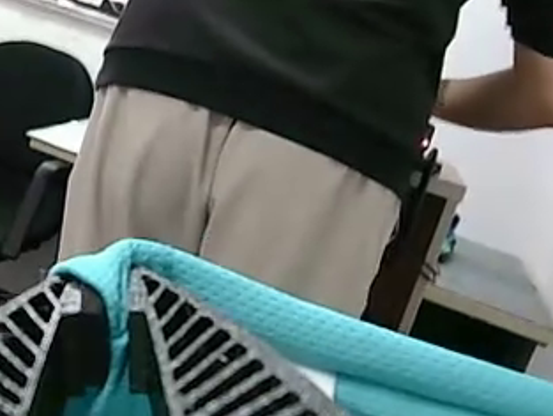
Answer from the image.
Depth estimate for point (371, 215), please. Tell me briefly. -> Roughly 2.4 ft.
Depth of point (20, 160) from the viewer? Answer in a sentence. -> The depth is 7.3 ft.
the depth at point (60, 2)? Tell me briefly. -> Around 7.4 ft.
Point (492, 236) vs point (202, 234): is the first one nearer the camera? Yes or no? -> no
